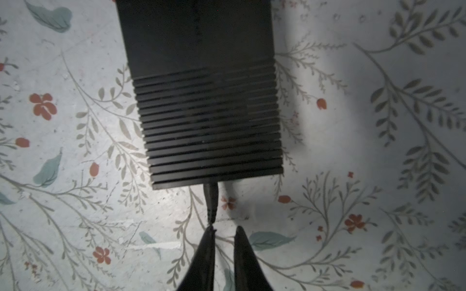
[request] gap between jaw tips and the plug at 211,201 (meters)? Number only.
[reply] 0.019
